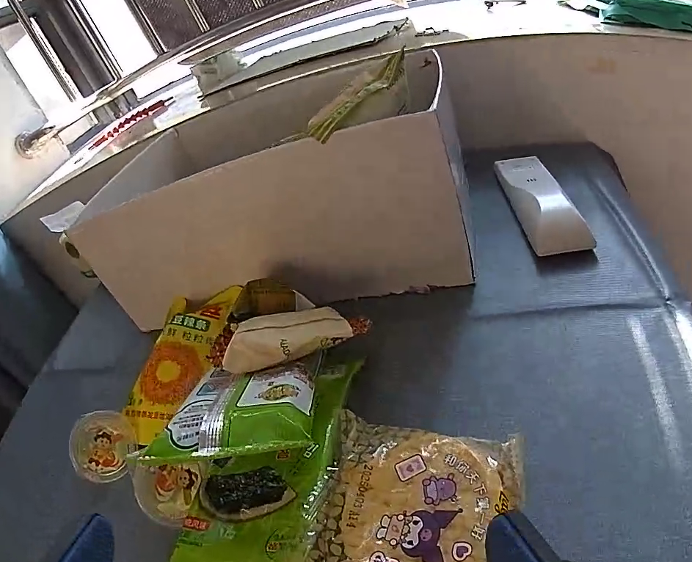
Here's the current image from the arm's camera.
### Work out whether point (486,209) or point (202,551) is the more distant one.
point (486,209)

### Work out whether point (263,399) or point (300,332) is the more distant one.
point (300,332)

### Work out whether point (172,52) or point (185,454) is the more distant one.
point (172,52)

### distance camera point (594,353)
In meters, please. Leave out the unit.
0.221

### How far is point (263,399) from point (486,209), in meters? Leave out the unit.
0.255

